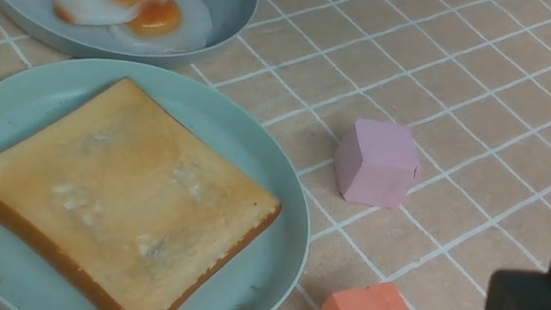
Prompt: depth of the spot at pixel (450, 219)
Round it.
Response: Estimated at 56 cm.

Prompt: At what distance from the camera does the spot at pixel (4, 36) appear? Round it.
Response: It's about 52 cm away.

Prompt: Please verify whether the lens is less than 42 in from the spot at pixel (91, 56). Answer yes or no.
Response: yes

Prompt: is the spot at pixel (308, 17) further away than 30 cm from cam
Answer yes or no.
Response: yes

